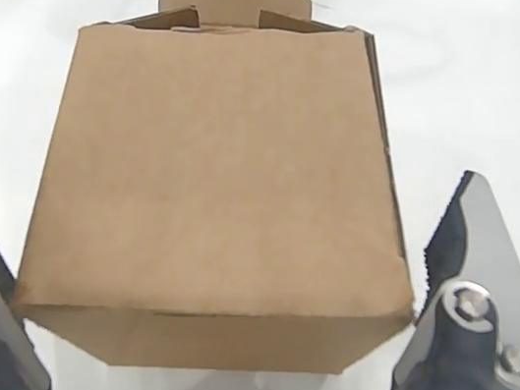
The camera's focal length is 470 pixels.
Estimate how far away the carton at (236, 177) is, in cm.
10.6
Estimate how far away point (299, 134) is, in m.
0.112
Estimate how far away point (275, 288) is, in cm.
9.1
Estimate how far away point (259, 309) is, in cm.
8.9
